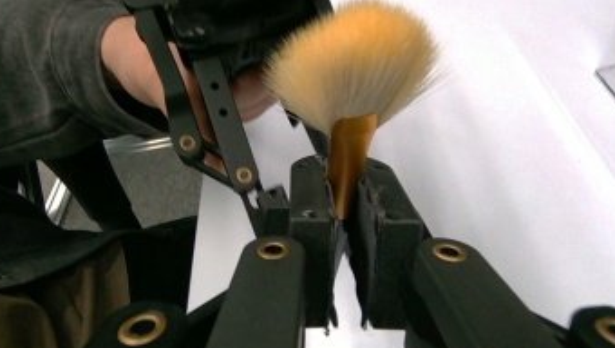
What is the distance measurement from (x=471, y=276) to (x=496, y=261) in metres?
0.188

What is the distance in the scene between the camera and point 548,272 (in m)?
0.219

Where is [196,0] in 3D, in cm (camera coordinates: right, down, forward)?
(-4.0, -6.2, 13.7)

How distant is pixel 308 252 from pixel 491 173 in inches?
8.81

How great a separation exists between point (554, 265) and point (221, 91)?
0.660ft

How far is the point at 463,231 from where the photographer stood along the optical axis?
0.245m

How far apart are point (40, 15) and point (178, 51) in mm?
171

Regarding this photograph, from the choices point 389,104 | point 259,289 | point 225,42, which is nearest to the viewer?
point 259,289

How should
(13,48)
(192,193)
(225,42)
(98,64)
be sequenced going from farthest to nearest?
(192,193) > (13,48) > (98,64) > (225,42)

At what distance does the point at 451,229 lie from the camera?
24.7cm

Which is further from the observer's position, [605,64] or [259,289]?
[605,64]

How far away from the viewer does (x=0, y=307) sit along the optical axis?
291 mm

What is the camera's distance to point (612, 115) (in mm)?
272

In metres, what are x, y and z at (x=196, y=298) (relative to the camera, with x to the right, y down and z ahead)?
(-0.071, 0.079, 0.253)

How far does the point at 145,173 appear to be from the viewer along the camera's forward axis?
121.7cm

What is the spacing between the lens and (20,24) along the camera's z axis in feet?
0.839

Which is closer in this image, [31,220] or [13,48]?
[13,48]

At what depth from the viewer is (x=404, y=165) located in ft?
0.931

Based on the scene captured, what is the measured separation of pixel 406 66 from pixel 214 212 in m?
0.235

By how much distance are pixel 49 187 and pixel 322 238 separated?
1.348 meters

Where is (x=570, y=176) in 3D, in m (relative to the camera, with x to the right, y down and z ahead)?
(0.166, 0.002, 0.251)

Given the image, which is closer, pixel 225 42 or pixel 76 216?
pixel 225 42

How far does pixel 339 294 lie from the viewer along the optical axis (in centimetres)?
23.7
